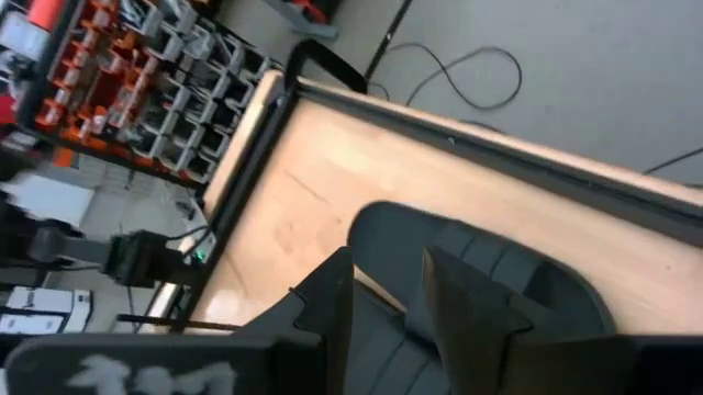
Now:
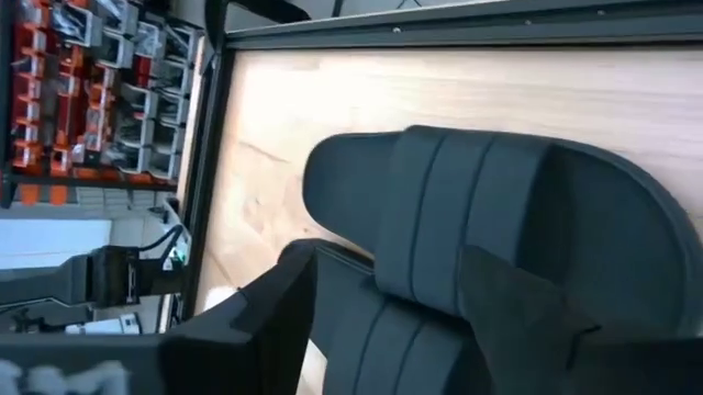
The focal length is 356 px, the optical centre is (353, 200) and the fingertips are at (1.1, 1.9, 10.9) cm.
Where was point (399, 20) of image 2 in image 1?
[456, 135]
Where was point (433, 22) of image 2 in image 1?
[480, 146]
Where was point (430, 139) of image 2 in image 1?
[466, 234]
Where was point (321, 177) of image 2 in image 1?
[367, 229]
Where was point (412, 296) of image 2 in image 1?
[430, 338]
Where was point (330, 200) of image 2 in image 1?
[370, 249]
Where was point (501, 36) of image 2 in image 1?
[528, 175]
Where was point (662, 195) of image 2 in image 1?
[604, 311]
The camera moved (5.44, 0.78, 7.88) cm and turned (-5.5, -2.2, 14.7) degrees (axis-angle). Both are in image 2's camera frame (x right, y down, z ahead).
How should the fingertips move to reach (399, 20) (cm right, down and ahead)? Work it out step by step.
Same point in image 1: (456, 135)
Lens distortion: small
Corrected for the turn = (456, 135) rotated by (5.5, 2.2, -14.7) degrees = (449, 71)
Disparity in y = 71 − 20 = 51 px
Pixels from centre = 71 − 200 = -129 px
Depth = (focal length × move down − pixels from centre × move ahead) / disparity = (356 × 0.78 − (-129) × 7.88) / 51 = (277.68 − (-1016.52)) / 51 = 1294.2 / 51 = 25.4 cm
Right of the camera = (x − centre x) × depth / focal length = (399 − 353) × 25.4 / 356 = 3.3 cm
Down from the camera = (y − centre y) × depth / focal length = (20 − 200) × 25.4 / 356 = -12.8 cm
From the fingertips = (right, down, depth) − fingertips = (3.3, -12.8, 25.4) − (1.1, 1.9, 10.9) = (2.2, -14.7, 14.5) cm
If I closed now, would that point be between the fingertips? no
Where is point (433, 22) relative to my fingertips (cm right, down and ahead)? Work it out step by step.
Same point in image 1: (480, 146)
Lens distortion: small
Corrected for the turn = (480, 146) rotated by (5.5, 2.2, -14.7) degrees = (476, 76)
Disparity in y = 76 − 22 = 54 px
Pixels from centre = 76 − 200 = -124 px
Depth = (focal length × move down − pixels from centre × move ahead) / disparity = (356 × 0.78 − (-124) × 7.88) / 54 = (277.68 − (-977.12)) / 54 = 1254.8 / 54 = 23.2 cm
Right of the camera ≈ 5.3 cm
Down from the camera ≈ -11.7 cm
From the fingertips = (right, down, depth) − fingertips = (5.3, -11.7, 23.2) − (1.1, 1.9, 10.9) = (4.2, -13.6, 12.3) cm
If I closed now, would that point be between the fingertips? no
